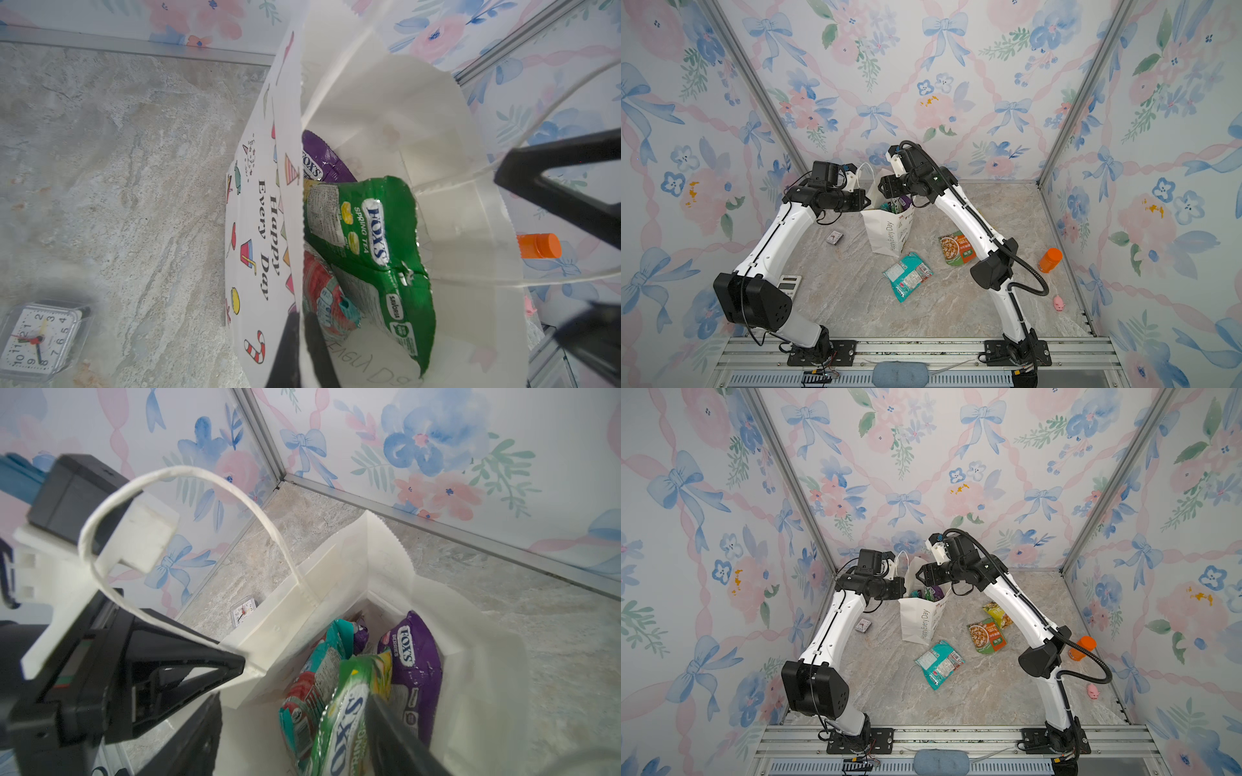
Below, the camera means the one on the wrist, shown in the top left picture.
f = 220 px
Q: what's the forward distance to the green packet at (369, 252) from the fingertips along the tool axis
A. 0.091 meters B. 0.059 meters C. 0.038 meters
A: B
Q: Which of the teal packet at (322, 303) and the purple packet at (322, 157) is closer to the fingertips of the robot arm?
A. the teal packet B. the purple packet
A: A
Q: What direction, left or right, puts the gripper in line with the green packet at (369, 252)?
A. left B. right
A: B
